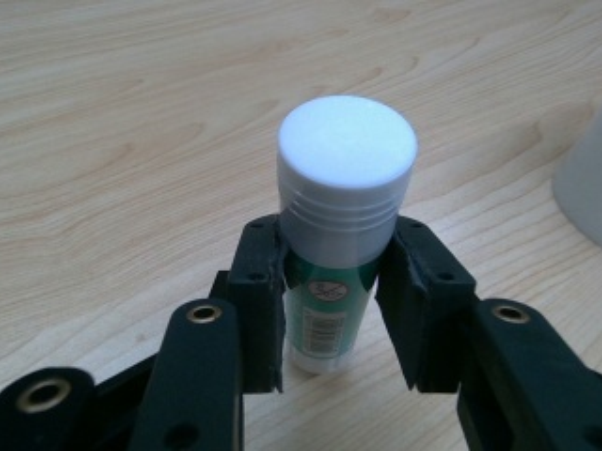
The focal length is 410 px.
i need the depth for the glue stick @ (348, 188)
about 70 millimeters
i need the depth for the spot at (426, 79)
about 283 millimeters
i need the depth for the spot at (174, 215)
about 198 millimeters
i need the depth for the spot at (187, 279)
about 177 millimeters
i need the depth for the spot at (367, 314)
about 171 millimeters
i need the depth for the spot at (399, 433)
about 143 millimeters
